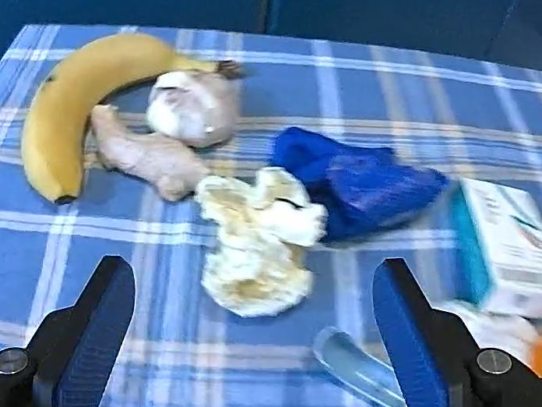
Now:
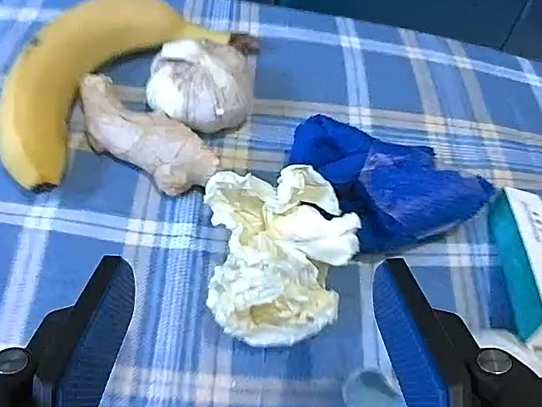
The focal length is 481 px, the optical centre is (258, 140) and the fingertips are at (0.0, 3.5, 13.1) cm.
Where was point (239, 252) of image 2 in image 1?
[226, 240]
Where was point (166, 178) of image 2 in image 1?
[166, 186]
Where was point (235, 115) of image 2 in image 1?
[223, 132]
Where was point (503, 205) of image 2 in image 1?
[461, 194]
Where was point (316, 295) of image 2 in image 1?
[292, 273]
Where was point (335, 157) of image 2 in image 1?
[306, 160]
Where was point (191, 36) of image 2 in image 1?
[182, 67]
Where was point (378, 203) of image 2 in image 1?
[344, 197]
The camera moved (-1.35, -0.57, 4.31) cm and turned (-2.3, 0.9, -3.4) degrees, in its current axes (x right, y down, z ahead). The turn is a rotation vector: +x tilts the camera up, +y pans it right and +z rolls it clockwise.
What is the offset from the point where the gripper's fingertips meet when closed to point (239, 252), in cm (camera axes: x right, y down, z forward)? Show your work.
In image 1: (226, 240)
Lens distortion: small
Without the rotation = (226, 240) rotated by (2.3, -0.9, 3.4) degrees = (213, 218)
Shift in y = 218 − 252 = -34 px
Pixels from centre = 218 − 140 = 78 px
Depth = (focal length × move down − pixels from centre × move ahead) ÷ shift = (481 × (-0.57) − 78 × 4.31) ÷ (-34) = (-274.17 − 336.18) ÷ (-34) = -610.35 ÷ (-34) = 18.0 cm
Right of the camera = (x − centre x) × depth ÷ focal length = (239 − 258) × 18.0 ÷ 481 = -0.7 cm
Down from the camera = (y − centre y) × depth ÷ focal length = (252 − 140) × 18.0 ÷ 481 = 4.2 cm
Offset = (right, down, depth) − fingertips = (-0.7, 4.2, 18.0) − (0.0, 3.5, 13.1) = (-0.7, 0.7, 4.9) cm
Between the fingers? no
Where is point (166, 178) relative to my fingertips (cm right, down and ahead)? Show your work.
In image 1: (166, 186)
Lens distortion: small
Without the rotation = (166, 186) rotated by (2.3, -0.9, 3.4) degrees = (156, 161)
Shift in y = 161 − 178 = -17 px
Pixels from centre = 161 − 140 = 21 px
Depth = (focal length × move down − pixels from centre × move ahead) ÷ shift = (481 × (-0.57) − 21 × 4.31) ÷ (-17) = (-274.17 − 90.51) ÷ (-17) = -364.68 ÷ (-17) = 21.5 cm
Right of the camera = (x − centre x) × depth ÷ focal length = (166 − 258) × 21.5 ÷ 481 = -4.1 cm
Down from the camera = (y − centre y) × depth ÷ focal length = (178 − 140) × 21.5 ÷ 481 = 1.7 cm
Offset = (right, down, depth) − fingertips = (-4.1, 1.7, 21.5) − (0.0, 3.5, 13.1) = (-4.1, -1.8, 8.4) cm
Between the fingers? no
